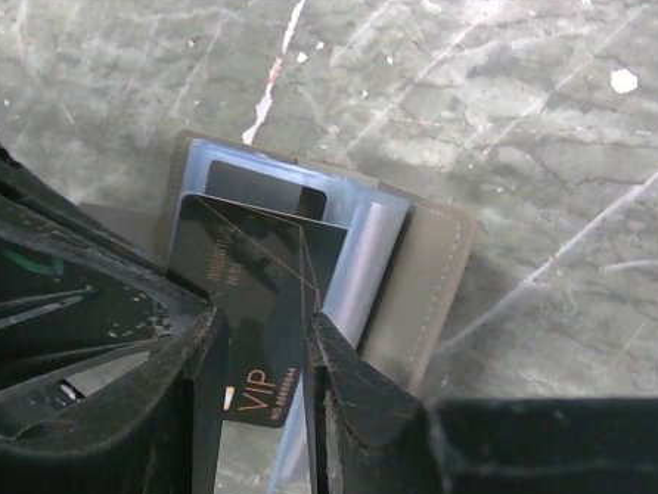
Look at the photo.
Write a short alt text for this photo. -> Gripper over an open card holder
Depth to the spot at (x=132, y=46), please. Roughly is fine. -> around 259mm
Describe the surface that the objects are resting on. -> It is a grey-green, marble-like surface with pale veins and streaks.
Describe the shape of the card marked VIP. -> It is a flat rectangle with rounded corners.
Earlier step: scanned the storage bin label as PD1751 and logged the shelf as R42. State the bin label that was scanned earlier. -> PD1751
